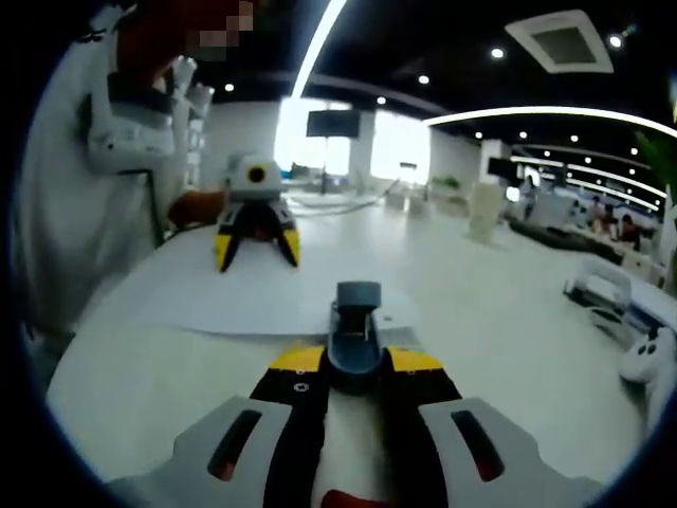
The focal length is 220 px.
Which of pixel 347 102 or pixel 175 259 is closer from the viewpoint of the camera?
pixel 175 259

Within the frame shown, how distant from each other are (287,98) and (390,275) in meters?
5.08

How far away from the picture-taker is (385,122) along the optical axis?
4.67m

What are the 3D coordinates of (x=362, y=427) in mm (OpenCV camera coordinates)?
(5, 85, 81)

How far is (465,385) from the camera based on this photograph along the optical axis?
0.336 feet

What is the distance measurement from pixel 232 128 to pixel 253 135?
52.3 cm

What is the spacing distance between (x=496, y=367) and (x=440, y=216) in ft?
2.31

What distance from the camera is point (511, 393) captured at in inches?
3.49

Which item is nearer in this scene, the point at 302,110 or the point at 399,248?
the point at 399,248

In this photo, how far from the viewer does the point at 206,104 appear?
263.9 cm

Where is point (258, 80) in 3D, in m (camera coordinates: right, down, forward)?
(-1.804, -3.229, 3.233)

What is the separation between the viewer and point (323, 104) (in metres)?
4.21

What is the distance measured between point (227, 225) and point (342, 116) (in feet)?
7.83

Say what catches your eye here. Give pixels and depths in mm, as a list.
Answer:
- blue-grey hole punch (355,330): 119 mm
- white table (508,318): 169 mm

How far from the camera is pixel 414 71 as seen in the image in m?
2.99

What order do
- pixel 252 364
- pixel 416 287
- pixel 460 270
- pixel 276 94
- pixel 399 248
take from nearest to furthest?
1. pixel 252 364
2. pixel 416 287
3. pixel 460 270
4. pixel 399 248
5. pixel 276 94

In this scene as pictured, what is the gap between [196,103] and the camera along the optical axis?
2394mm

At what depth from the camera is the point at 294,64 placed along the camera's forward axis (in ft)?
9.47
